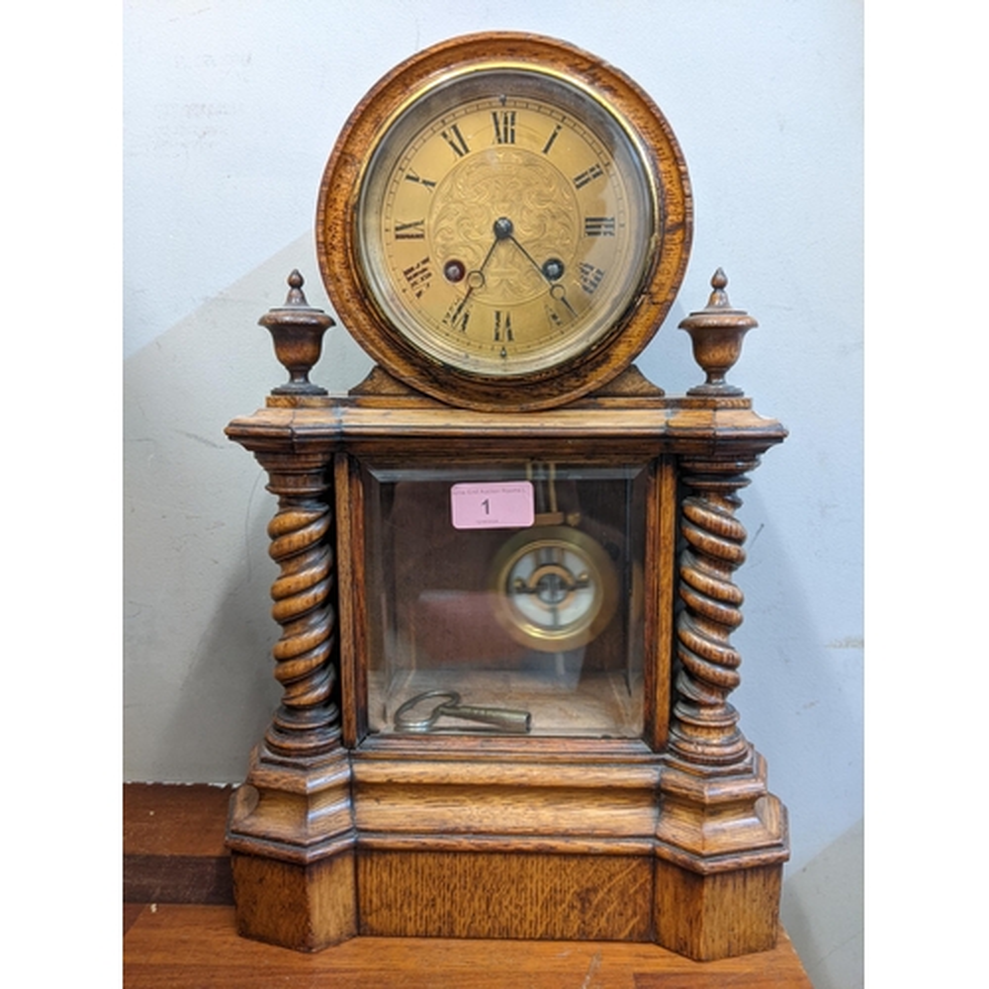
**Question:** Give me the longest visible dimension of the oak clock case near <505, 540>. I need it in m.
**Answer:** Around 0.427 m long.

**Question:** Not the length, the width: how wide is the brass clock dial near <503, 220> (m)?
**Answer:** 0.171 m

**Question:** Along whichever side is longest, how long is the stepped wooden base near <509, 851> (m)?
**Answer:** Probably 0.265 m.

